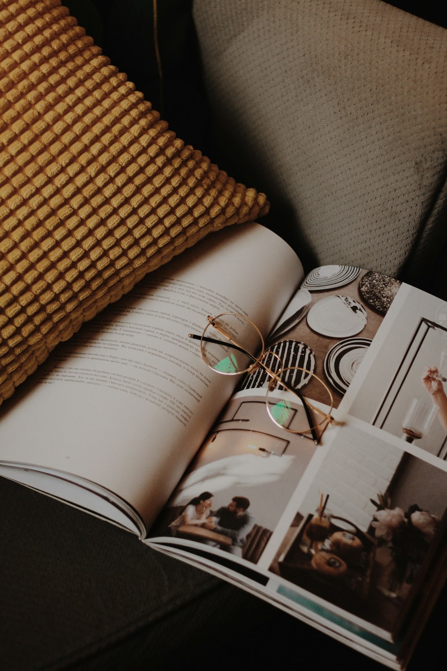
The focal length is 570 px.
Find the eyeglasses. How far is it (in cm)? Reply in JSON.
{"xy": [279, 379], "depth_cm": 45.1}
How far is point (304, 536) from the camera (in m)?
0.387
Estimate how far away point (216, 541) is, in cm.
39.1
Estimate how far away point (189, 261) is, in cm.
50.5
